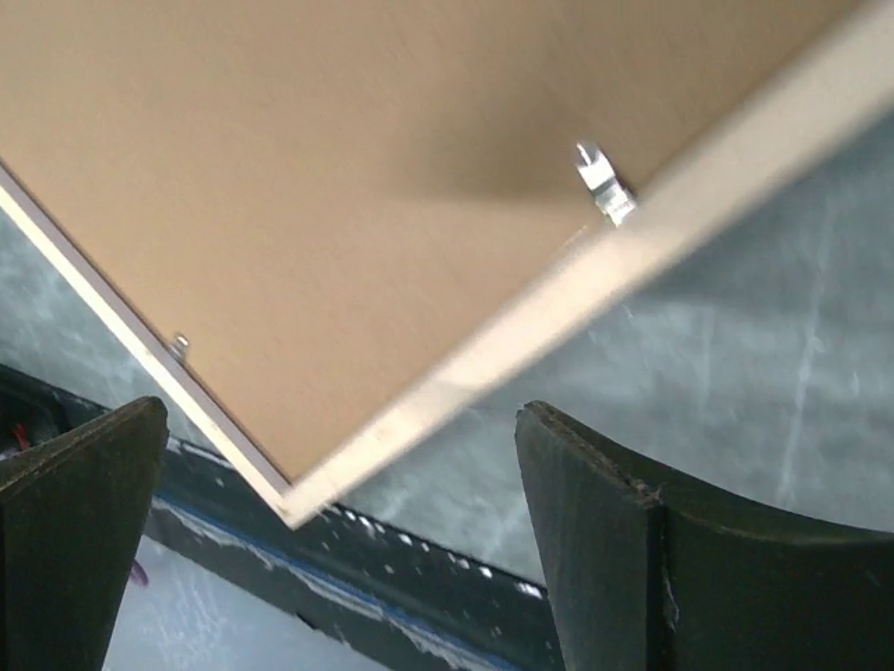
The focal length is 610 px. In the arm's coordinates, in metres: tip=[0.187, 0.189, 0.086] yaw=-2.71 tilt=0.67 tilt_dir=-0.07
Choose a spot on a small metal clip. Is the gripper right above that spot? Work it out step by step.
Small metal clip: at (613, 199)
Spot straight below the gripper: (465, 300)
Offset right in the image ≈ 0.038 m
Offset up in the image ≈ 0.042 m
Image right, in the arm's axes = (cos(yaw), sin(yaw)) = (cos(-2.71), sin(-2.71)) = (-0.908, -0.418)
Image up, in the arm's axes = (-sin(yaw), cos(yaw)) = (0.418, -0.908)
Move = offset right × image right + offset up × image up = 0.038 × (-0.908, -0.418) + 0.042 × (0.418, -0.908) = (-0.017, -0.054) m
New position = tip + move = (0.187, 0.189) + (-0.017, -0.054) = (0.170, 0.135) m
Distance to move = √((-0.017)² + (-0.054)²) = 0.057 m
Lined up (within 0.02 m)? 0.057 ≥ 0.02, so no
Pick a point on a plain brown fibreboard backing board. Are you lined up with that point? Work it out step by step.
Plain brown fibreboard backing board: at (294, 157)
Spot straight below the gripper: (465, 300)
Offset right in the image ≈ -0.066 m
Offset up in the image ≈ 0.036 m
Image right, in the arm's axes = (cos(yaw), sin(yaw)) = (cos(-2.71), sin(-2.71)) = (-0.908, -0.418)
Image up, in the arm's axes = (-sin(yaw), cos(yaw)) = (0.418, -0.908)
Move = offset right × image right + offset up × image up = -0.066 × (-0.908, -0.418) + 0.036 × (0.418, -0.908) = (0.075, -0.005) m
New position = tip + move = (0.187, 0.189) + (0.075, -0.005) = (0.262, 0.184) m
Distance to move = √(0.075² + (-0.005)²) = 0.075 m
Lined up (within 0.02 m)? 0.075 ≥ 0.02, so no
